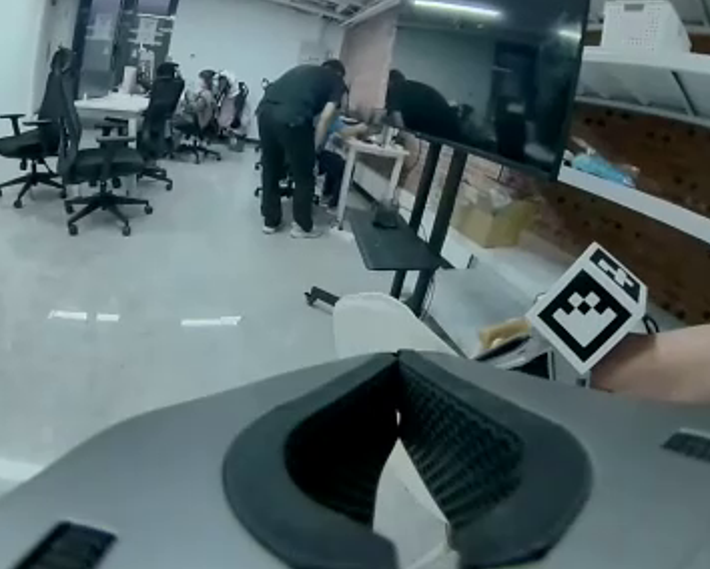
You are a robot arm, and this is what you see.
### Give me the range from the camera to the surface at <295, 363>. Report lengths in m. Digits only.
1.324

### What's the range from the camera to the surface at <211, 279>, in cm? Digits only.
166.5

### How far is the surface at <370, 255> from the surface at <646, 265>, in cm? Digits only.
129.3

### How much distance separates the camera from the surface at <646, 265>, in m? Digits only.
1.045

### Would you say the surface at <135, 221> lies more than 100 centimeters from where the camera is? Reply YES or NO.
YES.

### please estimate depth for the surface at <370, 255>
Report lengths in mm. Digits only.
965

